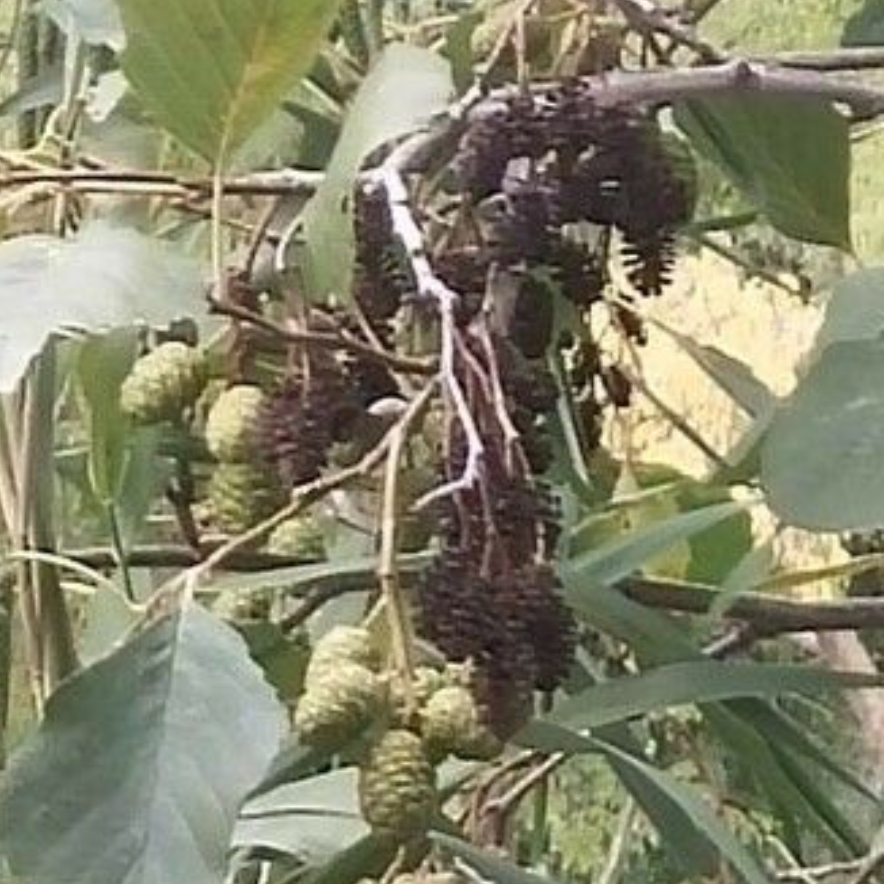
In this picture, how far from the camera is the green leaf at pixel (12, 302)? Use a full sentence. Looking through the camera, the green leaf at pixel (12, 302) is about 64.8 centimetres away.
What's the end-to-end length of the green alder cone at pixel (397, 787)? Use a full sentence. The longest side of the green alder cone at pixel (397, 787) is approximately 1.7 centimetres.
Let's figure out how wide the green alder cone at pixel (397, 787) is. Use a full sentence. In reality, the green alder cone at pixel (397, 787) is 1.2 centimetres wide.
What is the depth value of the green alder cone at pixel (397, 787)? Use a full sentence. The distance between the lens and the green alder cone at pixel (397, 787) is 64.8 centimetres.
